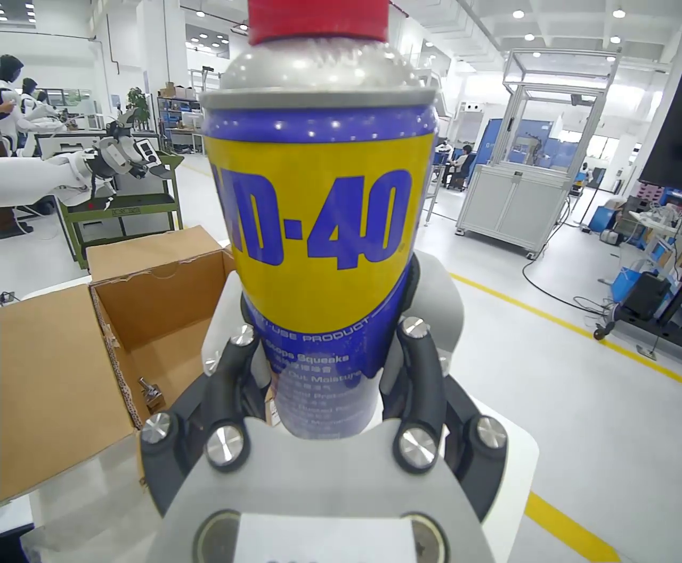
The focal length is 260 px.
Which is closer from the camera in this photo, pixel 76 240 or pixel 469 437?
pixel 469 437

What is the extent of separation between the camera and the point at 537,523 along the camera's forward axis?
725 millimetres

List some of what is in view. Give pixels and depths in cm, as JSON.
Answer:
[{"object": "green cart", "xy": [128, 210], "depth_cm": 150.2}]

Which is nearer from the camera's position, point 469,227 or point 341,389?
point 341,389

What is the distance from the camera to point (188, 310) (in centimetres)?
52.9

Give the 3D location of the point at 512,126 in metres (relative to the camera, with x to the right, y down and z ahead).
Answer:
(1.939, -1.545, 2.536)

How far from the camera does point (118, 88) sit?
4.760 meters

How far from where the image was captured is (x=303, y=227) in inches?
2.39

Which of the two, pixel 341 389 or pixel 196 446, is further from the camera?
pixel 341 389

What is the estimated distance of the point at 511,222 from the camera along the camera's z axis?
2.745 meters

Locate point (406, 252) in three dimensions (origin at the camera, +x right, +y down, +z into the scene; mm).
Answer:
(23, -6, 78)

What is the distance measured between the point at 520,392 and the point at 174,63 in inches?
268.52

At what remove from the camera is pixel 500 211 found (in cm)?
279.4

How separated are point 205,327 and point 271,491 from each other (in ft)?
1.844

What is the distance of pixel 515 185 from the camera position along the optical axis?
2.618 m

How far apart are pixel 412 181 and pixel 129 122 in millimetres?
689

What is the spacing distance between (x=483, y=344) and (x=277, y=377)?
1722 mm

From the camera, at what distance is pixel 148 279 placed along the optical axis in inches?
17.74
